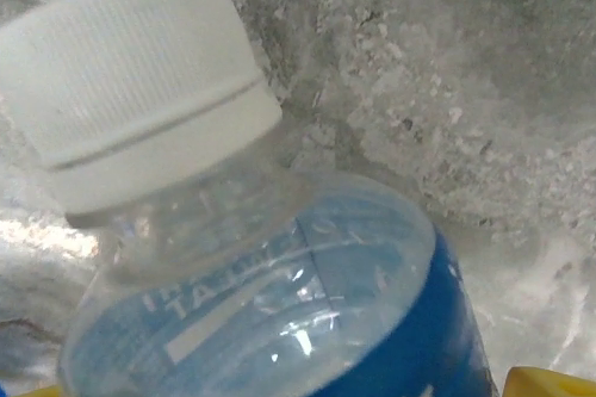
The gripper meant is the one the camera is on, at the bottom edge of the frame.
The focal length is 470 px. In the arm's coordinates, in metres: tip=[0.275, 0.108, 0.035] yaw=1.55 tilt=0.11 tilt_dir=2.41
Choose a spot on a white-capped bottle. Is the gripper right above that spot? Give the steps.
White-capped bottle: pixel (264, 289)
Spot straight below the gripper: (310, 327)
Offset right in the image ≈ -0.008 m
Offset up in the image ≈ 0.033 m
Image right, in the arm's axes = (cos(yaw), sin(yaw)) = (cos(1.55), sin(1.55)) = (0.021, 1.000)
Image up, in the arm's axes = (-sin(yaw), cos(yaw)) = (-1.000, 0.021)
Move = offset right × image right + offset up × image up = -0.008 × (0.021, 1.000) + 0.033 × (-1.000, 0.021) = (-0.033, -0.007) m
Goal = tip + move = (0.275, 0.108) + (-0.033, -0.007) = (0.242, 0.101) m
Length of the move = √((-0.033)² + (-0.007)²) = 0.034 m
Lined up (within 0.02 m)? 0.034 ≥ 0.02, so no
